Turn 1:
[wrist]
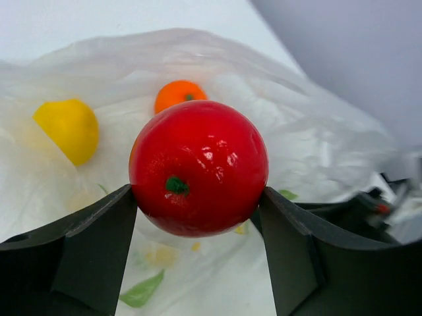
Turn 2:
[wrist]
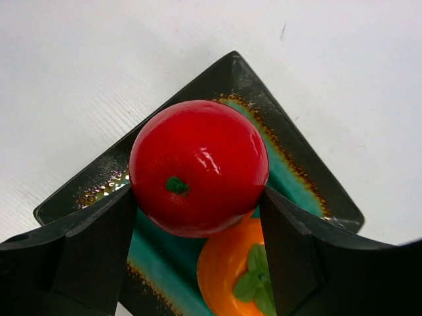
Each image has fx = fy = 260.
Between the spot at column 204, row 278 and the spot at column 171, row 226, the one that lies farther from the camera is the spot at column 204, row 278.
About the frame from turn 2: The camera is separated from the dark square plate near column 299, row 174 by 23.5 cm.
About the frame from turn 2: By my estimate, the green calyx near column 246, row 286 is 16.9 cm from the camera.
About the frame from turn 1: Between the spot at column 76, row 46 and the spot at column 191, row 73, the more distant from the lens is the spot at column 191, row 73.
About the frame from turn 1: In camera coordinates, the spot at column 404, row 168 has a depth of 52.0 cm.
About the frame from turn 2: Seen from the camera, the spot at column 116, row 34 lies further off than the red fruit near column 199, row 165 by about 10.7 cm.
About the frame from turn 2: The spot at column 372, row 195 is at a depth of 27.3 cm.
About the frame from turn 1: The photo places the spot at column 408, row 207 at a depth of 21.0 cm.
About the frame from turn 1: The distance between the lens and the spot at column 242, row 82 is 46.2 cm.
